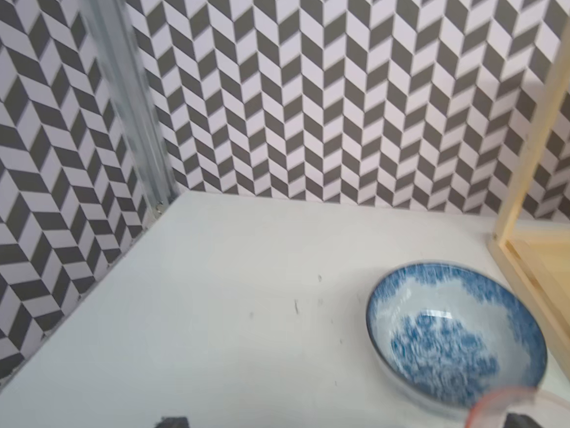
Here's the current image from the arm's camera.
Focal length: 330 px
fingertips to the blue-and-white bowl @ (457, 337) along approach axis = 6 in
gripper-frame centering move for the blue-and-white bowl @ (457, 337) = right by 4 in, down by 4 in
